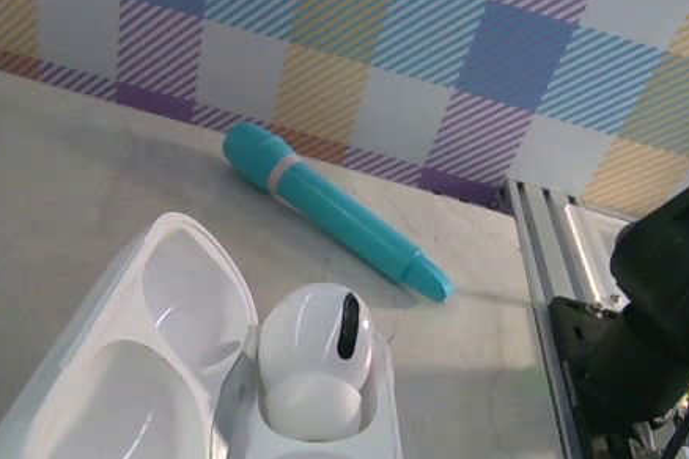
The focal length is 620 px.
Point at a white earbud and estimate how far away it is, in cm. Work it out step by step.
Position in the image: (316, 335)
Opposite edges: (260, 362), (370, 362)
Span in the image = 370 − 260 = 110 px
Real span ≈ 1.4 cm
Depth = focal length × real span / span in the image = 620 × 1.4 / 110 = 7.9 cm
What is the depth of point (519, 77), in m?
0.61
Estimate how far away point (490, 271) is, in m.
0.53
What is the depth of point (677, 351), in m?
0.36
